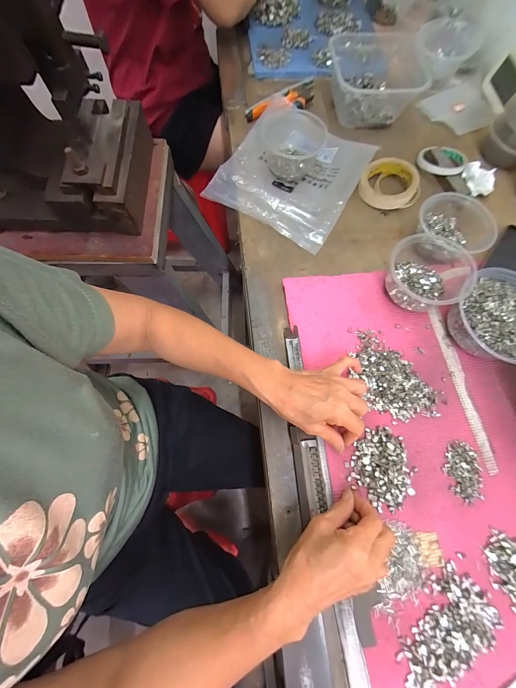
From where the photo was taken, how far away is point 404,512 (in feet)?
1.068

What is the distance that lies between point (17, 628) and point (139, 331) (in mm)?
265

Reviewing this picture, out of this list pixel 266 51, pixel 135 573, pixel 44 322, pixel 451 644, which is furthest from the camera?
pixel 266 51

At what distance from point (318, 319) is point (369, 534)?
10.64 inches

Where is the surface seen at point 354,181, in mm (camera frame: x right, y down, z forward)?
(173, -291, 469)

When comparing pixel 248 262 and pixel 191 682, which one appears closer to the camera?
pixel 191 682

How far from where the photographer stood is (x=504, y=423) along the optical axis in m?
0.366

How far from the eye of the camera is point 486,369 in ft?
1.254

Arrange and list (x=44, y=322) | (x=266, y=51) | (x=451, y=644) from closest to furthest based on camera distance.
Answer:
(x=44, y=322), (x=451, y=644), (x=266, y=51)

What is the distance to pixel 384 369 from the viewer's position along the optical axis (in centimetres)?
37.0

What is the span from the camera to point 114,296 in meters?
0.313

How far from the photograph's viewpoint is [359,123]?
0.533 metres

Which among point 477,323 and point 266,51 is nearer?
point 477,323

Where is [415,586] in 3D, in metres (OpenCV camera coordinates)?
(0.181, 0.279, 0.301)

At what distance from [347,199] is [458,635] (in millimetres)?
603

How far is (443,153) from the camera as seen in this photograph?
1.710 feet

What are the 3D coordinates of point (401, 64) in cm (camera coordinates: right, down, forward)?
(29.4, -57.5, 53.7)

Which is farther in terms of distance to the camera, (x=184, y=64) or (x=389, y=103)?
(x=184, y=64)

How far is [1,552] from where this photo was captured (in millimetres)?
190

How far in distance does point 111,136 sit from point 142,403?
17.84 inches

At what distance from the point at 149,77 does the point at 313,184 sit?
0.480 meters

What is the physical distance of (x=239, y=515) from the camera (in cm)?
94.0

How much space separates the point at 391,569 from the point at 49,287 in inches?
18.30
